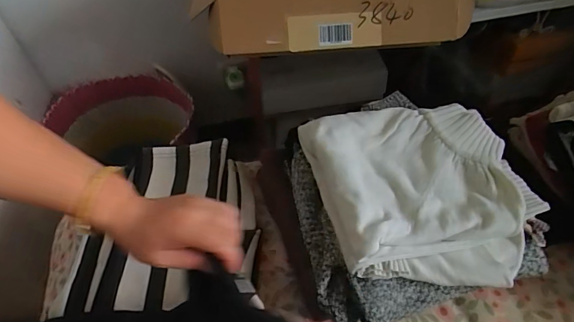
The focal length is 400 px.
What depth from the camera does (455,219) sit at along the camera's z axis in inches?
18.25

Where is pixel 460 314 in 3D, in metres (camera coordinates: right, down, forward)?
(0.225, 0.199, 0.522)

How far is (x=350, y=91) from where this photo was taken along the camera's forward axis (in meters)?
1.039

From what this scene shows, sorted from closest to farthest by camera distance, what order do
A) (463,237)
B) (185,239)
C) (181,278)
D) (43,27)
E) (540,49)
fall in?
(185,239), (463,237), (181,278), (540,49), (43,27)

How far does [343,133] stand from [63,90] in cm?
90.2

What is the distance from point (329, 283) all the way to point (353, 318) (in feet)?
0.159

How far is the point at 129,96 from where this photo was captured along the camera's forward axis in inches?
45.32

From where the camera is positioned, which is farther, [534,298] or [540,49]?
[540,49]

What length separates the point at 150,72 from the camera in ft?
3.552

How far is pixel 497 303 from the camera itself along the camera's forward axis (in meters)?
0.517

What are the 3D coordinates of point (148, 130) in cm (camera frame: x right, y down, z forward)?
(-42.0, -9.4, 122.5)

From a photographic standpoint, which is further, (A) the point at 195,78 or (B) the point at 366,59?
(A) the point at 195,78

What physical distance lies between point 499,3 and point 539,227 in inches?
14.91

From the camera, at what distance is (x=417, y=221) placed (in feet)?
1.503

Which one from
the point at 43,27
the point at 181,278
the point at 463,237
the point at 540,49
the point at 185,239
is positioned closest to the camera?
the point at 185,239

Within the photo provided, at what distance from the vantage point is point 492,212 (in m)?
0.456

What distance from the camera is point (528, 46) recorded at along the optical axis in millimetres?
854

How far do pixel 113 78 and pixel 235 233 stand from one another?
890 millimetres

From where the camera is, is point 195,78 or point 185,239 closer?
point 185,239

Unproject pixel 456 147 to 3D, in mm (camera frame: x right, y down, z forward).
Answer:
(214, -17, 510)

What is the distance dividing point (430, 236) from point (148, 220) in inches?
11.72

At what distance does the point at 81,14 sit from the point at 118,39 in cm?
9.5

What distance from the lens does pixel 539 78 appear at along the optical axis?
90.4 cm
